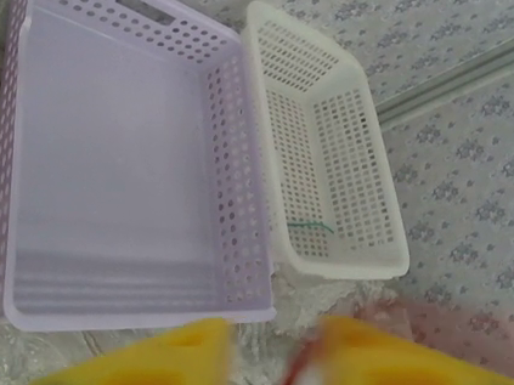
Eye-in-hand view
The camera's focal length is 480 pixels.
Q1. Is the purple basket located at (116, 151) less than 18 centimeters from the gripper's fingertips?
A1. no

